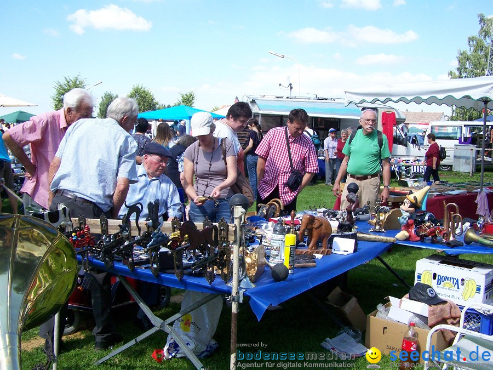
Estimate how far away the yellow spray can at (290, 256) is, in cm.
239.8
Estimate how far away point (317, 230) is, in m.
2.768
